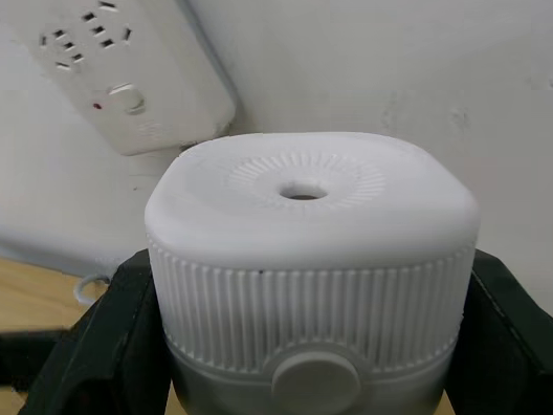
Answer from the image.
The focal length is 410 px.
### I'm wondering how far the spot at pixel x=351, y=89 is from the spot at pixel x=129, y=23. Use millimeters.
It comes to 106 millimeters.

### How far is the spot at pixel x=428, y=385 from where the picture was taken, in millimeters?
About 69 millimeters from the camera.

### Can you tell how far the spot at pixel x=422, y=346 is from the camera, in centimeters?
Somewhere near 6.4 centimeters.

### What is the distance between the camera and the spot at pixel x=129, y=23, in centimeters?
The depth is 18.0 centimeters.

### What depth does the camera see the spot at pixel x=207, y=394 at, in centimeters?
6.7 centimeters from the camera.

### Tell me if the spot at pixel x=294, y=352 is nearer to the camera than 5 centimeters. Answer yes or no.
No

